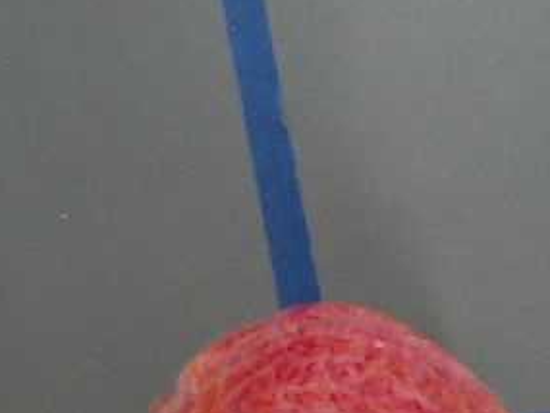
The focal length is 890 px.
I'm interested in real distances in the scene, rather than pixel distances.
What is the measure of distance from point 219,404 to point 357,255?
0.068 meters

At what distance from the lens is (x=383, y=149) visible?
0.213m

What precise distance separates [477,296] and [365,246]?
0.029 meters

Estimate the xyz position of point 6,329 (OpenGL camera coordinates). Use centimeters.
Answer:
(-6.3, -2.9, -21.2)

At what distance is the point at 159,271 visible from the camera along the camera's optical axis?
21.2 centimetres

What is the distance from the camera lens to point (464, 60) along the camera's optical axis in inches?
8.40

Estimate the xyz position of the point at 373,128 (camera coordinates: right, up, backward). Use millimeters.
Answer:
(24, 19, -213)

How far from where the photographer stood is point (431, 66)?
0.700ft

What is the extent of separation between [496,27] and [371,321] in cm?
8.6

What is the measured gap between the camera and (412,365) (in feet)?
0.518

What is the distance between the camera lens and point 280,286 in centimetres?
21.1

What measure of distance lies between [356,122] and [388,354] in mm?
72

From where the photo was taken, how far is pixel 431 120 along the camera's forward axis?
213 mm

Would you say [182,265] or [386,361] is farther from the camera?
[182,265]

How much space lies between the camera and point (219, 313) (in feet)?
0.691

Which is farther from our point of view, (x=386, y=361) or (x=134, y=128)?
(x=134, y=128)

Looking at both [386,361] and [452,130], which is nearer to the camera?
[386,361]

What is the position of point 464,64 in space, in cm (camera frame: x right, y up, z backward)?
(4.6, 3.4, -21.3)

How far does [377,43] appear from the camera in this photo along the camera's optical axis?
21.4 cm

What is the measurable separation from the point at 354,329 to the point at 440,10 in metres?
0.090

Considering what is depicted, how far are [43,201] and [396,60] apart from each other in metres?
0.091
